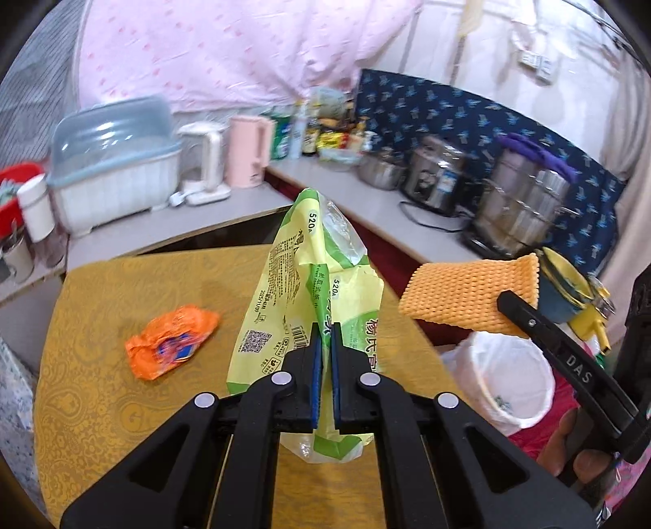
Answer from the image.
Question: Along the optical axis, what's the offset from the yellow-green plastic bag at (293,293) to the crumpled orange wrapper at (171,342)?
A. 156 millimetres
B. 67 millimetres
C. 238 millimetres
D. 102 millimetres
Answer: A

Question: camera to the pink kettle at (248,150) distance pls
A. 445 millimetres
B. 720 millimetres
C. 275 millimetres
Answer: B

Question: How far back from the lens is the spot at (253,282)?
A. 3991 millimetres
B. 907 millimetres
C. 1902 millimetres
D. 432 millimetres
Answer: D

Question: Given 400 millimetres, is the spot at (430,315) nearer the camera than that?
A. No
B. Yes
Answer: B

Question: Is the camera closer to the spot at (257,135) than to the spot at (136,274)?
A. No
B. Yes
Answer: A

